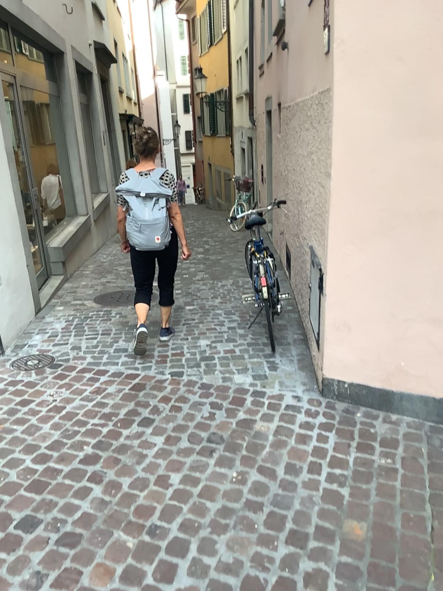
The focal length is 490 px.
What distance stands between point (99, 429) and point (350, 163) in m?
1.86

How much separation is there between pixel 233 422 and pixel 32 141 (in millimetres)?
3594

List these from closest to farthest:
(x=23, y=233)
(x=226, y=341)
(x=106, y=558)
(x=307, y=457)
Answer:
(x=106, y=558), (x=307, y=457), (x=226, y=341), (x=23, y=233)

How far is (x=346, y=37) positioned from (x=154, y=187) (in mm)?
1490

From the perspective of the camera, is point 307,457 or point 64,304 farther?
point 64,304

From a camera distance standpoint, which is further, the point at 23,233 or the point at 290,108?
the point at 23,233

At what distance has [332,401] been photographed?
2.75 meters

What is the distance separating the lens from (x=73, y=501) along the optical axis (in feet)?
6.82

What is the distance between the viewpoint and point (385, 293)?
2.55 metres

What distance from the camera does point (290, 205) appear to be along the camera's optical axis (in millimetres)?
4191

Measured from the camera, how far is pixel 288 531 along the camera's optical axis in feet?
6.33

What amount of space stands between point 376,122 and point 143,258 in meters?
1.87

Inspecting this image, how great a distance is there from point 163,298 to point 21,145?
6.57 feet

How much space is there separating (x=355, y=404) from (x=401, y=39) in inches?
72.0

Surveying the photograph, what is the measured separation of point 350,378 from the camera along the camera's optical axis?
2816 millimetres

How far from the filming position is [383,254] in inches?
98.0

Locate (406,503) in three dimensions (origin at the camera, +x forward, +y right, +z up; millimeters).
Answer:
(2055, 780, -900)

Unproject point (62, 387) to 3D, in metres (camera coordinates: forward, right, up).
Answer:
(2.96, -0.96, -0.60)

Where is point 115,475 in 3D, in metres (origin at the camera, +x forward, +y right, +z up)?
(2.23, -0.48, -0.85)

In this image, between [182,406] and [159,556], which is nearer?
[159,556]

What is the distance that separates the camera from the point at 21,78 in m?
4.41

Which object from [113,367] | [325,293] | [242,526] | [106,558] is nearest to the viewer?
[106,558]

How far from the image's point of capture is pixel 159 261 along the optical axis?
141 inches
